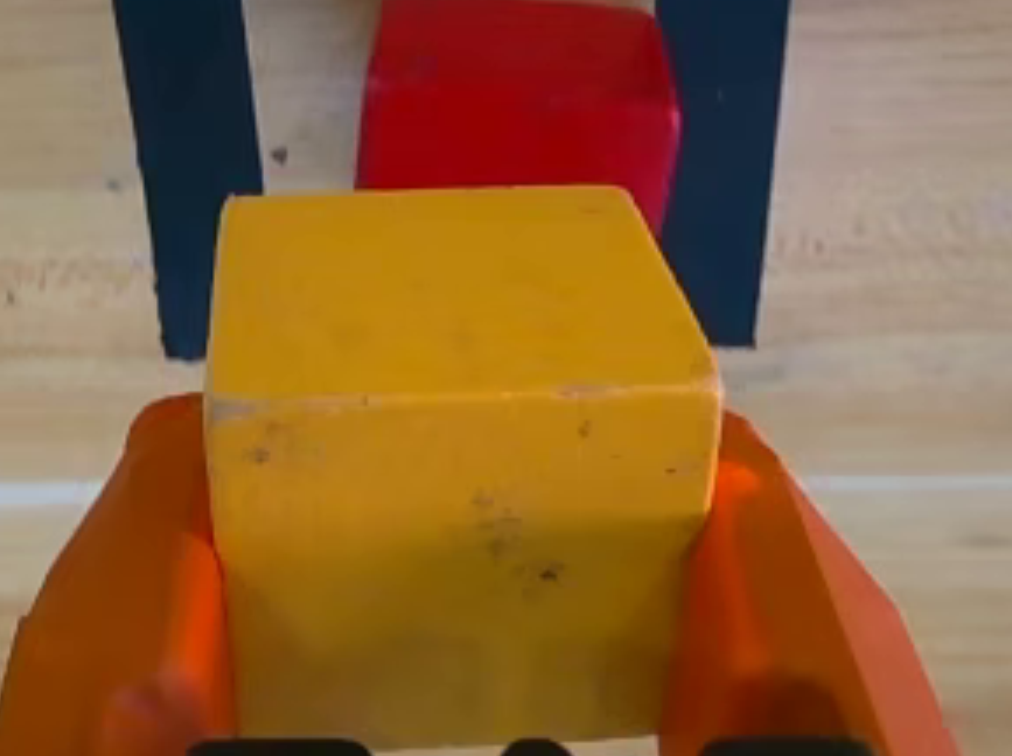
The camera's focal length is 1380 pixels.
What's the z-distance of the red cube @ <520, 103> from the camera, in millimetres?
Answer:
About 171 mm
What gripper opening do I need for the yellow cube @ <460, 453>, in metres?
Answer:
About 0.045 m
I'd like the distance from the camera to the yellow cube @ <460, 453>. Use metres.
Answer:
About 0.119 m
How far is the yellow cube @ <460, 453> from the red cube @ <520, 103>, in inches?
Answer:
About 2.6 in
